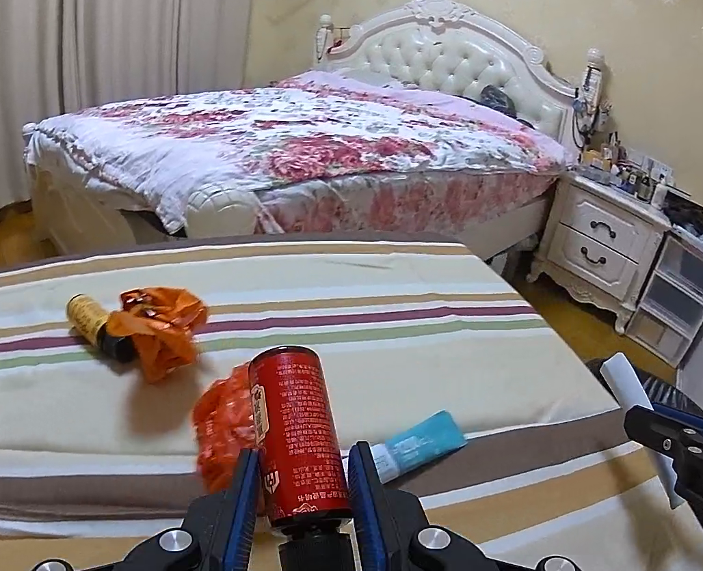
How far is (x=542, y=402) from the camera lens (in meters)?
0.248

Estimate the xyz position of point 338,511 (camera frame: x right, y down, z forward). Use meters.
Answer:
(-0.002, 0.057, 0.095)

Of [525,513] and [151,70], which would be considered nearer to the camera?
[525,513]

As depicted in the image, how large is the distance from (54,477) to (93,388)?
0.065 m

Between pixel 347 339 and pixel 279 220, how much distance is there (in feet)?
1.261

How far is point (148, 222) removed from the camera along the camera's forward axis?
596 millimetres

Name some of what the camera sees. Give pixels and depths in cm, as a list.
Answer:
- floral quilt (297, 158): 67.8 cm
- yellow bottle (89, 320): 23.4 cm
- striped bedspread (24, 446): 16.2 cm
- red bottle (295, 437): 10.6 cm

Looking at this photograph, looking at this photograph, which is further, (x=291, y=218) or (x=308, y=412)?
(x=291, y=218)

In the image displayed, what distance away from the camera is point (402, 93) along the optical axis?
1.965 meters

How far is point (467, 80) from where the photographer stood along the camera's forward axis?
2.081 meters

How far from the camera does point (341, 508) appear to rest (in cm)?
9.6

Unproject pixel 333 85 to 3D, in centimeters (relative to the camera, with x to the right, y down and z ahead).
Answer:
(-7.3, -114.3, 219.5)

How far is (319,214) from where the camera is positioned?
0.683 m

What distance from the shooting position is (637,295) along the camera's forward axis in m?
1.523

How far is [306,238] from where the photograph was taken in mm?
412

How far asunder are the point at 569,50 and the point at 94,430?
240.1 cm

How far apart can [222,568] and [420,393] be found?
19.2 centimetres

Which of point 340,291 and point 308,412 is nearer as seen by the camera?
point 308,412
